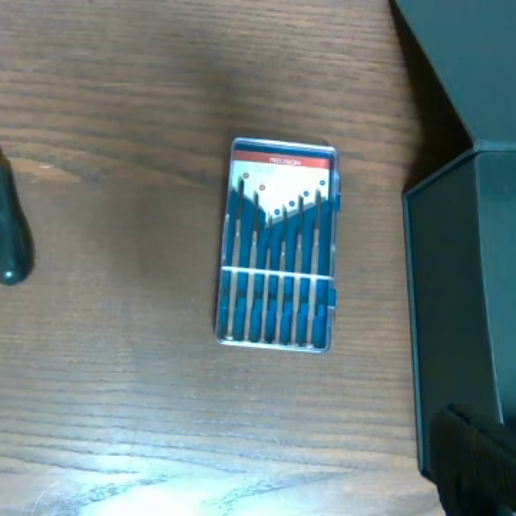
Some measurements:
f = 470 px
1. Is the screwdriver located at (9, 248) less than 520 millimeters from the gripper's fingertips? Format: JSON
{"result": true}
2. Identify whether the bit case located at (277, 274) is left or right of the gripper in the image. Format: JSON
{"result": "right"}
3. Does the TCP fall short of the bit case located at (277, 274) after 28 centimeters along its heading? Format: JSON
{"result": false}
